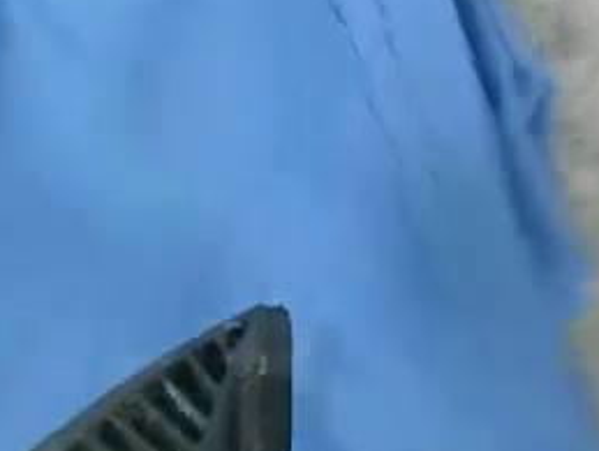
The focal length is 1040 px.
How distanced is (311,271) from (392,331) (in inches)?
0.80

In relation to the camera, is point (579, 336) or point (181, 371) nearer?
point (181, 371)

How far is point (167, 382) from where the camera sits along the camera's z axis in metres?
0.116

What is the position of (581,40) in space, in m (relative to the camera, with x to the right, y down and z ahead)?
(0.055, -0.036, 0.200)

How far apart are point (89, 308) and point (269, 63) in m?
0.057

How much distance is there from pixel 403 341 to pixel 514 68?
0.190ft

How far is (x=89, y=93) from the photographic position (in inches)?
7.58

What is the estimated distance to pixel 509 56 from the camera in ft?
0.649

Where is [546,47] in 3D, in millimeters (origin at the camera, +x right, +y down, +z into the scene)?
(48, -35, 200)

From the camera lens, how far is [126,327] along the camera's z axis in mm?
199

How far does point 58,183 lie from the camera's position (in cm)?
19.4

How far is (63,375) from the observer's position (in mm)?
199

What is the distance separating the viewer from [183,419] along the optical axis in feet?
0.371

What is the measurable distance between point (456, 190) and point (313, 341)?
41mm

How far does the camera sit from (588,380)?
0.212 metres

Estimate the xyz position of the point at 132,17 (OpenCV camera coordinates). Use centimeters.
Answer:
(-3.0, -3.8, 19.1)

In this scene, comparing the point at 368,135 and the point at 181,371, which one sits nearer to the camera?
the point at 181,371

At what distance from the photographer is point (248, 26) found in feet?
0.635

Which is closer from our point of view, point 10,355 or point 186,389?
point 186,389
